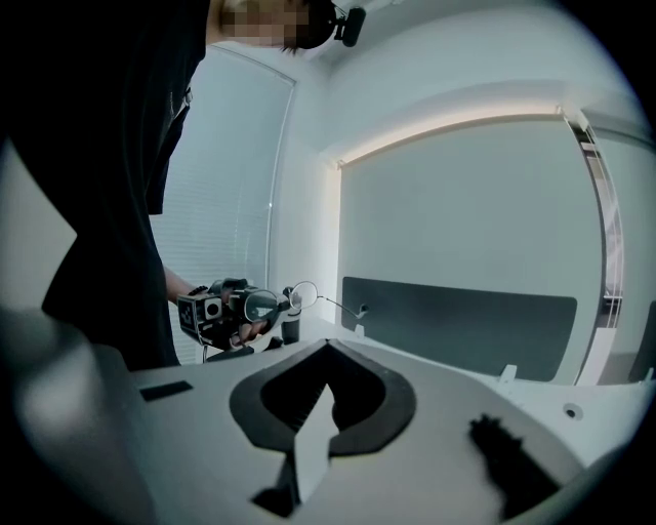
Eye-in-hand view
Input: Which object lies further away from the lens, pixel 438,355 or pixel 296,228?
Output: Pixel 296,228.
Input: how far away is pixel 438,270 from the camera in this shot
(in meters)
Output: Roughly 0.531 meters.
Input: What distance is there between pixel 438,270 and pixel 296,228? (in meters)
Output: Roughly 0.700 meters.
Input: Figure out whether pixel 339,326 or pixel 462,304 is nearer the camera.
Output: Pixel 462,304.
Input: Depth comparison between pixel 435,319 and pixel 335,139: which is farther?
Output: Pixel 335,139.
